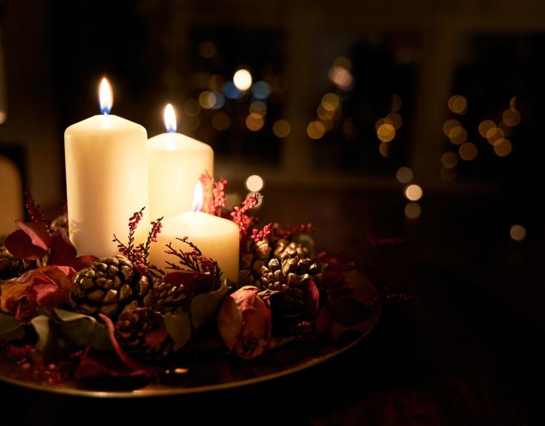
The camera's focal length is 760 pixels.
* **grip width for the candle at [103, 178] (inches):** 2.6
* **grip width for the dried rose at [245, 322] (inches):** 1.5
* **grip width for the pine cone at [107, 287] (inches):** 1.7
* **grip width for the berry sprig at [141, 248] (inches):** 1.2
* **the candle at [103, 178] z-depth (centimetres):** 62.8
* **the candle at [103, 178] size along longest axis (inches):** 5.8
